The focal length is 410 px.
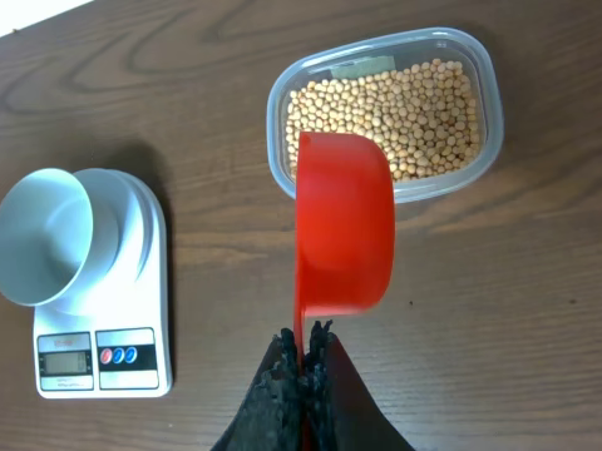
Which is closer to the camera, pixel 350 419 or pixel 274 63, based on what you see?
pixel 350 419

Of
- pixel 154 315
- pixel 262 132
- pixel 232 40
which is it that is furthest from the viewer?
pixel 232 40

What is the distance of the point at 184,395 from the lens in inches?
14.46

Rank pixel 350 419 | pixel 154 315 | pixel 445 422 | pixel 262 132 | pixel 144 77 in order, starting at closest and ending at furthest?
pixel 350 419 → pixel 445 422 → pixel 154 315 → pixel 262 132 → pixel 144 77

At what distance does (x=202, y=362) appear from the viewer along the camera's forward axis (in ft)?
1.207

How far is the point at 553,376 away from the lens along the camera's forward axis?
0.935 feet

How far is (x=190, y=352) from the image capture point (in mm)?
373

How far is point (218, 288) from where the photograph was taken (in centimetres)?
37.6

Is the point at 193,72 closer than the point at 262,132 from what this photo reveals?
No

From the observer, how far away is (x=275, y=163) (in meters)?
0.298

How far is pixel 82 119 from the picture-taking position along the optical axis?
0.467 metres

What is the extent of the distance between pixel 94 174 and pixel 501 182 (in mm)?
366

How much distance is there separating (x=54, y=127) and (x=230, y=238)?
0.282m

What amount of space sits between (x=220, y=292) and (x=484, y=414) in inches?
9.22

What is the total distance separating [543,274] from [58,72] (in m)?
0.565

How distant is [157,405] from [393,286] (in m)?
0.242

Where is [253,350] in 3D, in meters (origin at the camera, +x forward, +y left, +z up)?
(0.355, 0.041, -0.109)

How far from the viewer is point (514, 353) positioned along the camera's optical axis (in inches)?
11.60

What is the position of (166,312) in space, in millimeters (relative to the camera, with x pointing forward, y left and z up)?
(373, 125, -80)

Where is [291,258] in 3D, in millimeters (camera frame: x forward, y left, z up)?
(359, 9, -29)

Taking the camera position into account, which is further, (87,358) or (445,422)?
(87,358)

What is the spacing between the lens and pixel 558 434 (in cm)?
27.8

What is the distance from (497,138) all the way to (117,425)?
40.7 centimetres
